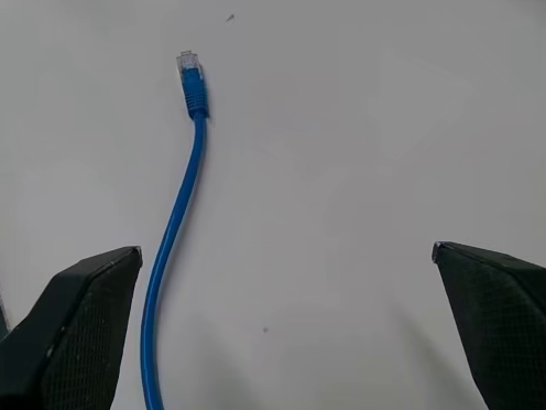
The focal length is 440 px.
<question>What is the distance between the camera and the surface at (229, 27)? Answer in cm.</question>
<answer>25.6</answer>
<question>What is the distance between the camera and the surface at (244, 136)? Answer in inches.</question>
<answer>8.4</answer>
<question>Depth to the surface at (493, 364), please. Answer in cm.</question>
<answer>8.0</answer>
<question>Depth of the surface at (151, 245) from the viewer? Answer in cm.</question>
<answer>18.0</answer>
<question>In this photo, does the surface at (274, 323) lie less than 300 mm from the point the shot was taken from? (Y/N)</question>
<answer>Y</answer>
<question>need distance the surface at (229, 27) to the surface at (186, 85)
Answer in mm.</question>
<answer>58</answer>
